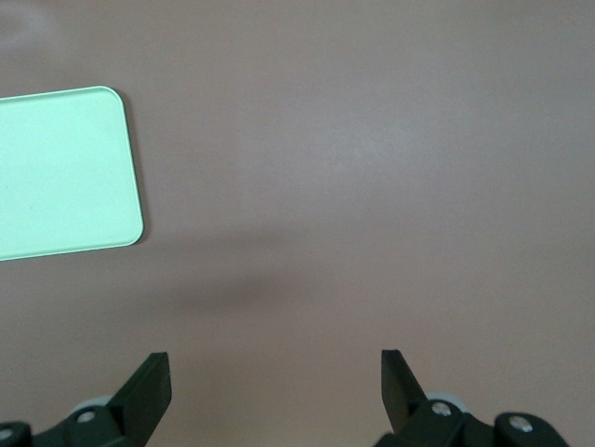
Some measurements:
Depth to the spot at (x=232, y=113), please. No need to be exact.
~59 centimetres
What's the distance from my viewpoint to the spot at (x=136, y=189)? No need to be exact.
~61 centimetres
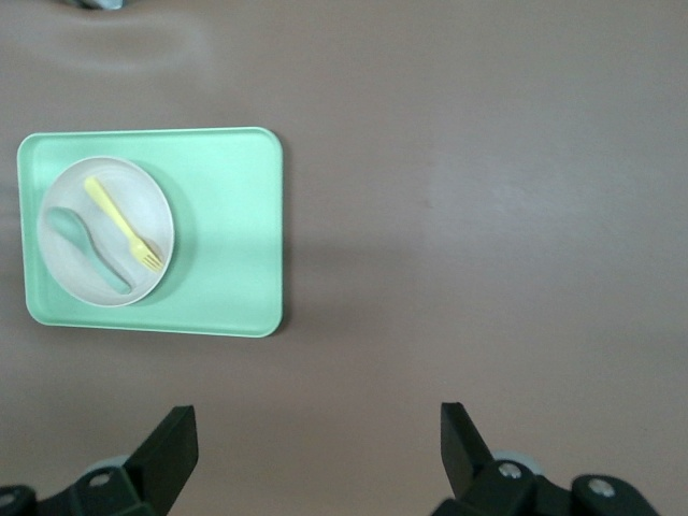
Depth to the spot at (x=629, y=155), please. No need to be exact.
~46 centimetres
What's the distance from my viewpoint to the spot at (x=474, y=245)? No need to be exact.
~49 centimetres
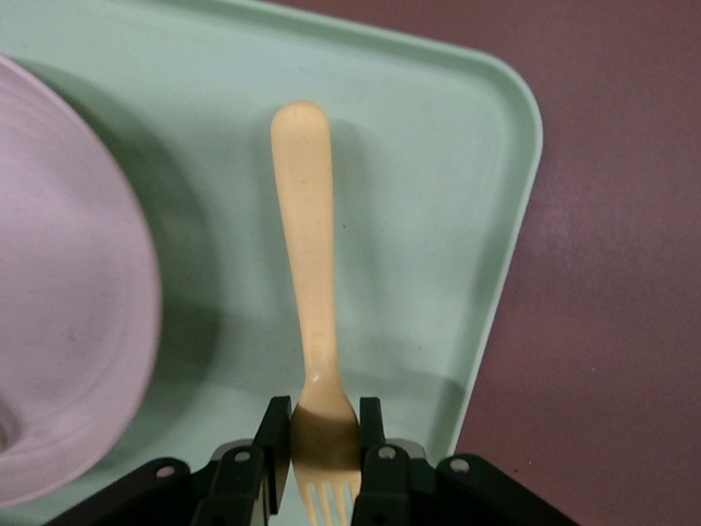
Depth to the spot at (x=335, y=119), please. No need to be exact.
~18 centimetres
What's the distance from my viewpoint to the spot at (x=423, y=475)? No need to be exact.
~11 centimetres
